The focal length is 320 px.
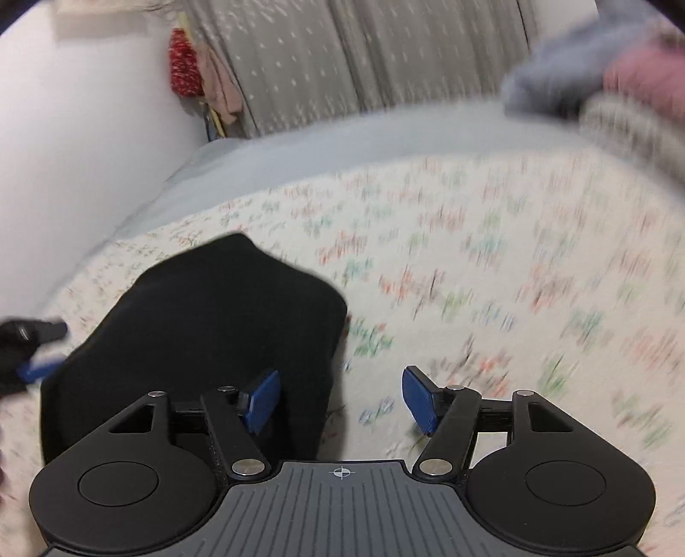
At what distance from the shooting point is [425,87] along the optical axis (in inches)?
64.12

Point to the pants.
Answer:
(206,326)

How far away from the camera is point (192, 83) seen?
66.45 inches

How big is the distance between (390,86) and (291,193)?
1.664 meters

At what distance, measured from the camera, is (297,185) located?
53.2 cm

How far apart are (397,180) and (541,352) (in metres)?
0.333

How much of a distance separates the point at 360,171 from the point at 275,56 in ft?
6.094

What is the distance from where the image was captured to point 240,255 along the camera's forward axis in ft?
0.844

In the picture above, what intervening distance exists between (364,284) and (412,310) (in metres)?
0.056

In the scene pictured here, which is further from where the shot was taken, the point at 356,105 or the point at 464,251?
the point at 356,105

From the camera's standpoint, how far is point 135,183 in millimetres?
1497

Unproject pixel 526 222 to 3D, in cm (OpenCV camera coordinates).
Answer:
(18.5, -7.9, 28.2)

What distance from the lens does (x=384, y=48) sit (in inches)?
59.12

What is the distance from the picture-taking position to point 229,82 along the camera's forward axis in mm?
1748

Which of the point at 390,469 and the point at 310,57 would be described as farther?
the point at 310,57

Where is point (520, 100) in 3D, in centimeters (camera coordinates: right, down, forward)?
(44.6, -50.7, 60.9)

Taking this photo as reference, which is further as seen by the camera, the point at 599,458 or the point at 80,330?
the point at 80,330

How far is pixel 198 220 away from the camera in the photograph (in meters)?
0.556
